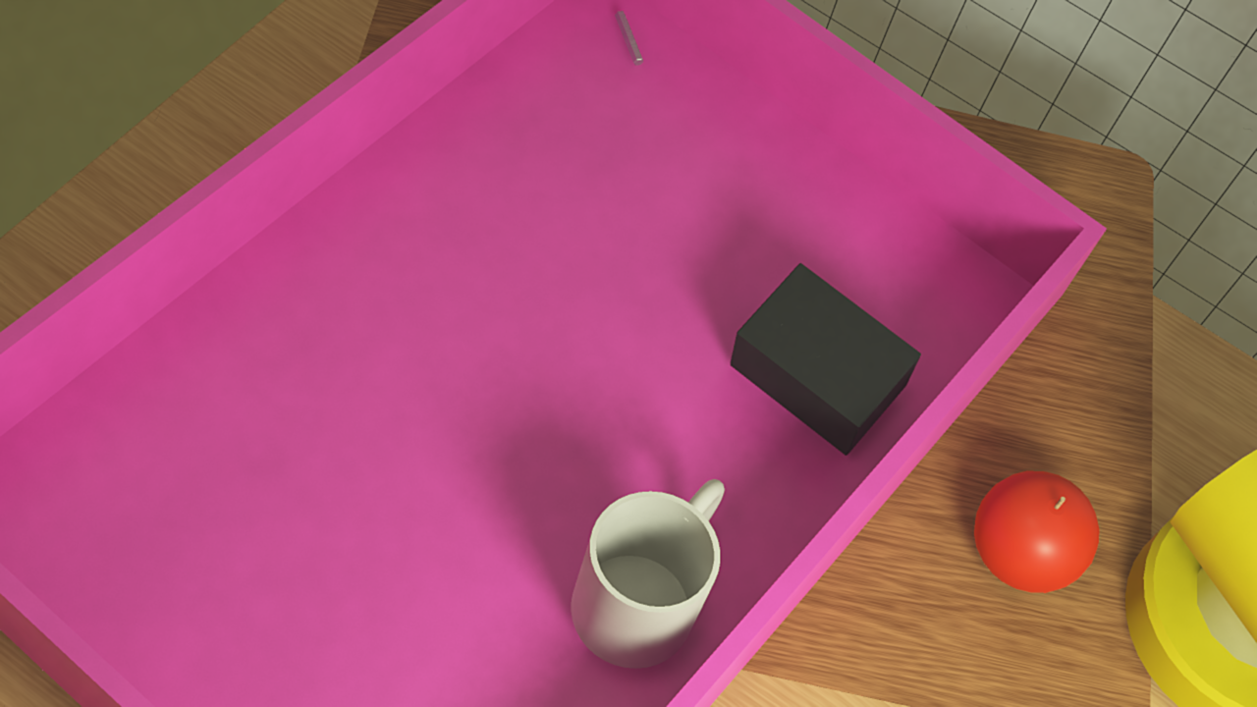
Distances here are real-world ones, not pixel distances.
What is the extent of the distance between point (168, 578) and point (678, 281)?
357 mm

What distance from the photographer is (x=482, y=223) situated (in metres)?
1.08

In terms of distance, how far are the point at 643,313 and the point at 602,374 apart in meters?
0.05

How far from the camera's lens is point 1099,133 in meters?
1.40

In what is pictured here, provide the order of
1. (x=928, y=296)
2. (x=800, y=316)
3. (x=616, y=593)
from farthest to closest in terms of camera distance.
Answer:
1. (x=928, y=296)
2. (x=800, y=316)
3. (x=616, y=593)

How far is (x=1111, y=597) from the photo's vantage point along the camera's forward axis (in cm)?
101.9

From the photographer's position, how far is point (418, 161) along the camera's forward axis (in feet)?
3.61

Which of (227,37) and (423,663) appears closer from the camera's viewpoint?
(423,663)

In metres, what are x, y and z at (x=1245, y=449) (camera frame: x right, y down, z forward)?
(0.386, 0.060, 1.088)

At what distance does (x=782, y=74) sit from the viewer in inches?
45.44

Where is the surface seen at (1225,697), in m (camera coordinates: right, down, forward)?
(0.328, 0.189, 0.958)

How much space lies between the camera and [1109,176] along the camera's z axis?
1187 mm

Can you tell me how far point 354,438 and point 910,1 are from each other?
26.14 inches

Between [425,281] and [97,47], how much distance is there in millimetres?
1271

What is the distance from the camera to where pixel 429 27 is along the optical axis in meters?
1.06

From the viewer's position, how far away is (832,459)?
1.03 meters
